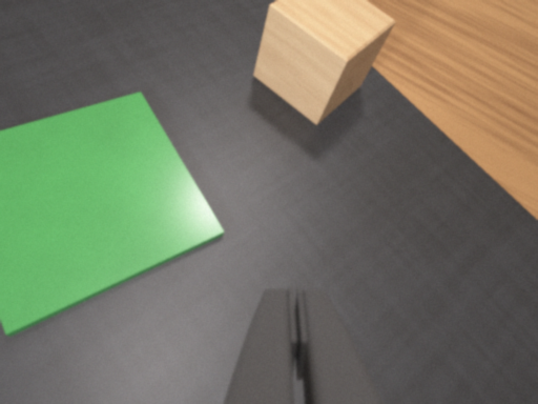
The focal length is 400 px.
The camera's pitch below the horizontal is 59 deg.
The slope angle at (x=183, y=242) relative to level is 1 deg.
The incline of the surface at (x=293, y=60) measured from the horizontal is 90 deg.
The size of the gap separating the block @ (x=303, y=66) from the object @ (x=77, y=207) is 2.5 inches.
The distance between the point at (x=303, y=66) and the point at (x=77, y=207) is 4.9 inches.
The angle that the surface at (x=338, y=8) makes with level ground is 0 deg.
